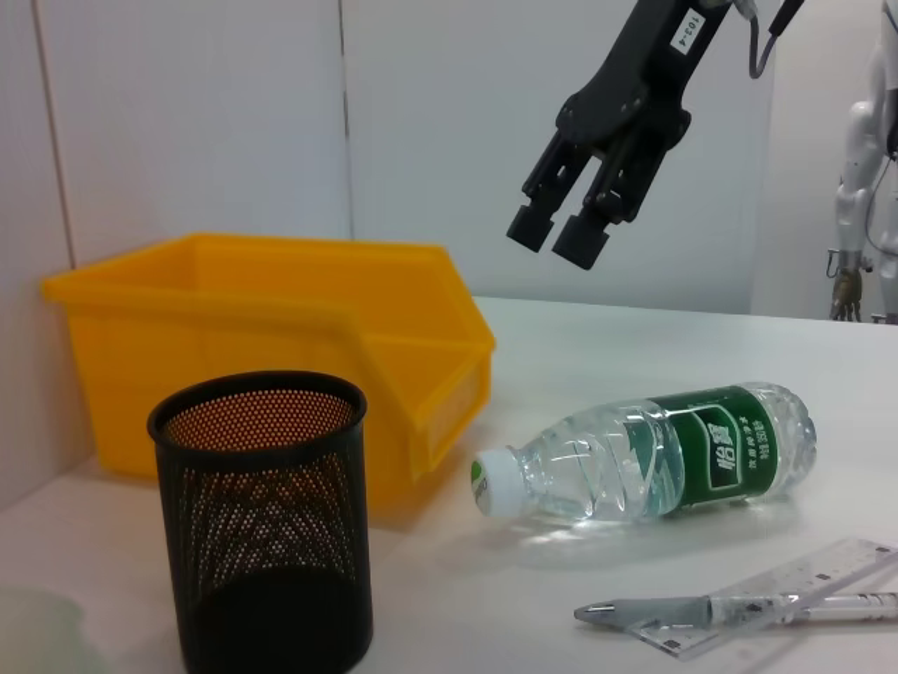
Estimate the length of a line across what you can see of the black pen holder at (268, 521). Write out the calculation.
Real size ≈ 7.7 cm
Opposite edges: (164, 526), (366, 520)
Size in the image = √((366 - 164)² + (526 - 520)²) = 202 px
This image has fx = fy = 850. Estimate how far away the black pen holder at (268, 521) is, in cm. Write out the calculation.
Distance from the camera = focal length × real size / size in the image = 850 × 7.7 / 202 = 32.4 cm
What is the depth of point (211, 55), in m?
0.628
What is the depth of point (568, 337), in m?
0.735
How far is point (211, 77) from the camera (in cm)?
63.1
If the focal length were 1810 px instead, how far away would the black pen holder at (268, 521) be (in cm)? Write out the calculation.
Distance from the camera = focal length × real size / size in the image = 1810 × 7.7 / 202 = 69.0 cm
